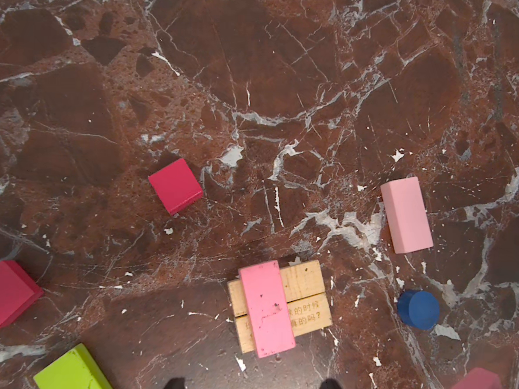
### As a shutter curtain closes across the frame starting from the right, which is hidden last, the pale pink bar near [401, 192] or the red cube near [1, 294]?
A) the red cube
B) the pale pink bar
A

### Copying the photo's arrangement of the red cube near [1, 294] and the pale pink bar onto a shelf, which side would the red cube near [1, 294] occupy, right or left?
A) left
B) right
A

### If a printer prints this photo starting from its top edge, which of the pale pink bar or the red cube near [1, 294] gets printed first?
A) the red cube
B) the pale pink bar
B

